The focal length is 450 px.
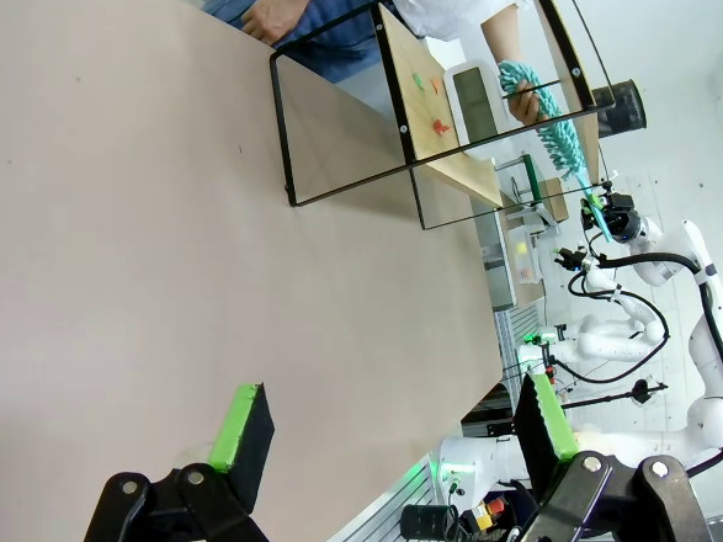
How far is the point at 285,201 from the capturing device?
499 mm

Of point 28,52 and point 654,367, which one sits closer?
point 28,52

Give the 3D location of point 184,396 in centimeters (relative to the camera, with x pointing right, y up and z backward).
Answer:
(-14.2, -10.0, -33.0)

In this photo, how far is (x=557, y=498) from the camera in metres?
0.08

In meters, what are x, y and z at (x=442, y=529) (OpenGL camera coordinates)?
(0.169, -0.538, -0.813)

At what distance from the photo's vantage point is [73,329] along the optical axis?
259 millimetres

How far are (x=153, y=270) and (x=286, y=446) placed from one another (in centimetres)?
21.5

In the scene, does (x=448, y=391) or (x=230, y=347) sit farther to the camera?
(x=448, y=391)

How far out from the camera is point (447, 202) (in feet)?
3.35

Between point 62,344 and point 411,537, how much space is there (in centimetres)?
82.0

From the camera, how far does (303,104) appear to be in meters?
0.57

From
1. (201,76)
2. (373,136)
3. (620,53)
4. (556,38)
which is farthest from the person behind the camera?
(620,53)

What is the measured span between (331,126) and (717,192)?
351.4 cm

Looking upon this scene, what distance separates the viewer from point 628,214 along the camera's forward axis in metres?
0.82

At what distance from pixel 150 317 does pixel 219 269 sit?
90 millimetres

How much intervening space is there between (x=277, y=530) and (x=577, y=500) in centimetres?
37.5

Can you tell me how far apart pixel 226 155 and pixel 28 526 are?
1.223ft

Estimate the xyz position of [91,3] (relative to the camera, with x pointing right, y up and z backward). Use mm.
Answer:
(-243, 241, -297)

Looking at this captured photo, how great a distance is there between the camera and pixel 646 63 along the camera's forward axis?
2444 millimetres

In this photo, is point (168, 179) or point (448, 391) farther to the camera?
point (448, 391)

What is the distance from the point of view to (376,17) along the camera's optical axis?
44.2cm

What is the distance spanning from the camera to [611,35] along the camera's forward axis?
215.8 centimetres

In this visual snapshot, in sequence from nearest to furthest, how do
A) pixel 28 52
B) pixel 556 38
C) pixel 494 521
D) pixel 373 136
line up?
pixel 28 52 → pixel 556 38 → pixel 373 136 → pixel 494 521
